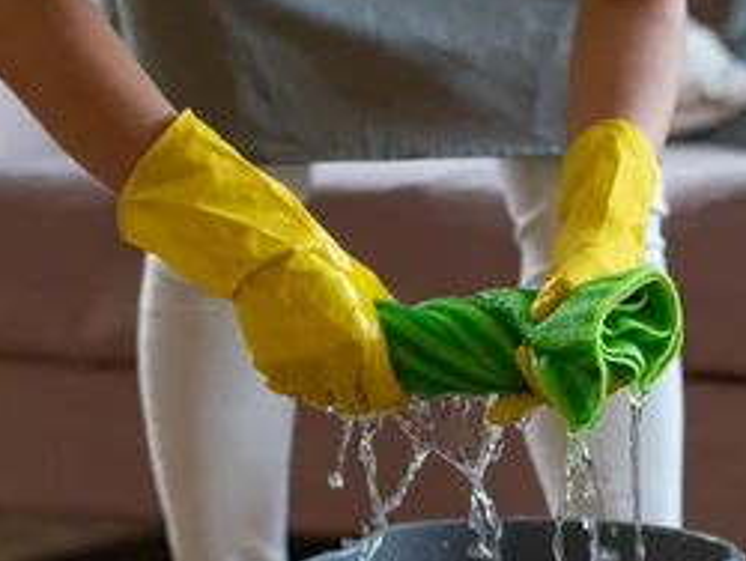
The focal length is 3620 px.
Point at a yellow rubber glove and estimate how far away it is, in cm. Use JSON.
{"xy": [264, 270], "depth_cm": 229.9}
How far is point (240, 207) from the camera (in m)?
2.316
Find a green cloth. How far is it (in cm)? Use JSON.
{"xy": [556, 344], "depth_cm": 221.8}
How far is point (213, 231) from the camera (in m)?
2.318
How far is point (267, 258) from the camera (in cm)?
229.4
